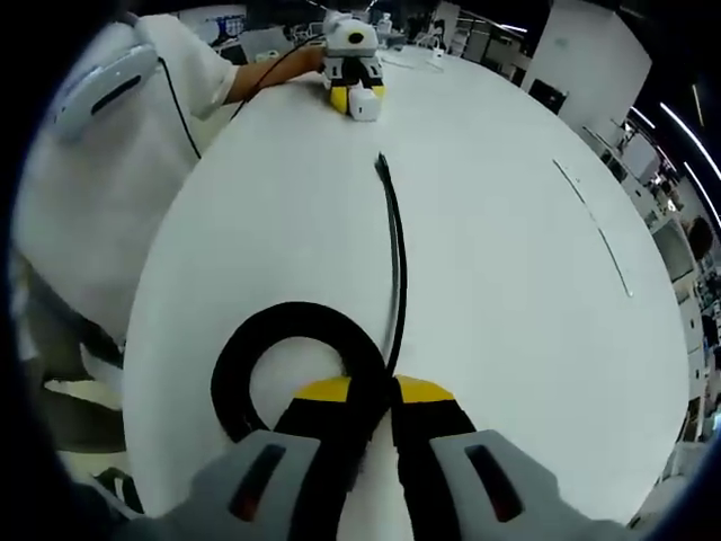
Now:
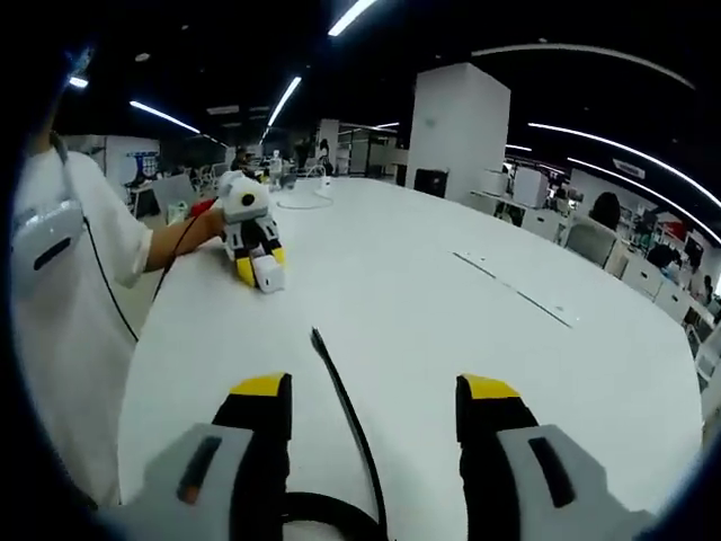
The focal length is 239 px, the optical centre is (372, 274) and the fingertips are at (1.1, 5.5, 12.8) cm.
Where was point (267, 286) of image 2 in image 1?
[359, 114]
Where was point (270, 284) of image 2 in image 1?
[363, 113]
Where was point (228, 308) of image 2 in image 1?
[312, 127]
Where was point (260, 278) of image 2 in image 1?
[354, 107]
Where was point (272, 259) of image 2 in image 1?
[370, 92]
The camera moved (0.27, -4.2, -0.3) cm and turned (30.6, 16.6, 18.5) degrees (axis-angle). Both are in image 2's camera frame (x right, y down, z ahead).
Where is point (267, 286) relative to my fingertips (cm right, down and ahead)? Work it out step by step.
In image 1: (359, 114)
Lens distortion: too large to triangulate
Depth by eye ≈ 30.3 cm
Right of the camera ≈ -14.3 cm
Down from the camera ≈ 1.7 cm
Offset = (right, down, depth) - fingertips = (-14.3, 1.7, 30.3) - (1.1, 5.5, 12.8) = (-15.4, -3.8, 17.5) cm
If I closed now, would that point be between the fingertips? no
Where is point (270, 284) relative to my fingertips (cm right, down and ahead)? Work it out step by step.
In image 1: (363, 113)
Lens distortion: too large to triangulate
Depth by eye ≈ 30.6 cm
Right of the camera ≈ -13.9 cm
Down from the camera ≈ 1.4 cm
Offset = (right, down, depth) - fingertips = (-13.9, 1.4, 30.6) - (1.1, 5.5, 12.8) = (-15.0, -4.1, 17.8) cm
If I closed now, would that point be between the fingertips? no
